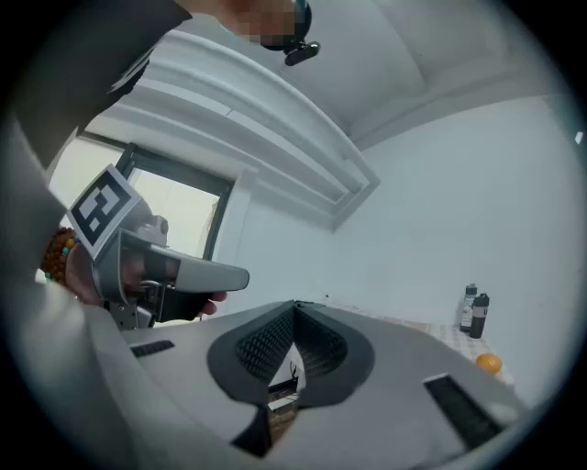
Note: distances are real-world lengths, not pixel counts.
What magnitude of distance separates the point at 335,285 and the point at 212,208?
51.09 inches

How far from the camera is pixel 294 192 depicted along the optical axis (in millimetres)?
1210

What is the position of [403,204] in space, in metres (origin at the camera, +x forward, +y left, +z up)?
(0.925, -0.869, 0.225)

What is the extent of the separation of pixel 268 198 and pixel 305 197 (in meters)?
0.40

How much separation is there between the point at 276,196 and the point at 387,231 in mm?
938

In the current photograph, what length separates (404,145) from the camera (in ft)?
3.18

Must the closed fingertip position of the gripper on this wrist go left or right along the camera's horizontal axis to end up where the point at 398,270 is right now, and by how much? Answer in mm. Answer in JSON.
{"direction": "right", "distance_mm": 763}

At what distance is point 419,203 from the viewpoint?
816 mm

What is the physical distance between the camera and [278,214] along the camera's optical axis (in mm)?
1079

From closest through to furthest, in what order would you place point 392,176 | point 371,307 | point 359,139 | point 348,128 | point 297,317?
point 297,317 → point 371,307 → point 392,176 → point 359,139 → point 348,128

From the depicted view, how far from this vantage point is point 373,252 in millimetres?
1036

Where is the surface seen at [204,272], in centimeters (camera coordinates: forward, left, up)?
(10.8, 7.9, -3.5)

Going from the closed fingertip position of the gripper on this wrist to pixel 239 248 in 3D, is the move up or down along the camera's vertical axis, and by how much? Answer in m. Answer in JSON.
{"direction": "down", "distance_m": 0.051}

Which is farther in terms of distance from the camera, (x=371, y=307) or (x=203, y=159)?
(x=371, y=307)

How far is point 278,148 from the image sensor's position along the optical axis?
968 mm

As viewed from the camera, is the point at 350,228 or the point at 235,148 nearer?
the point at 235,148

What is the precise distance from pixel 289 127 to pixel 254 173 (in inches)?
15.60

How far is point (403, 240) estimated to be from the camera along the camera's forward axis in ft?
2.85

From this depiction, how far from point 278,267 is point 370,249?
76.9cm

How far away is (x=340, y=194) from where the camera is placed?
146.4cm

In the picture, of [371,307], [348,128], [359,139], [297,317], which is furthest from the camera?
[348,128]

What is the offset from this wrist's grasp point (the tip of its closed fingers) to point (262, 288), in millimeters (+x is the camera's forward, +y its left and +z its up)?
(813, 212, -342)

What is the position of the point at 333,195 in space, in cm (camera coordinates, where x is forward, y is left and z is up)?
(150.4, -44.5, 41.2)

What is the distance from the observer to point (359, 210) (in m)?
1.25

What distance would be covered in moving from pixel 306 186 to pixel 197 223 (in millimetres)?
1025

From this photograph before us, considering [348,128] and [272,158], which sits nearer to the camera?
[272,158]

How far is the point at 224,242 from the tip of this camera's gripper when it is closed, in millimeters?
774
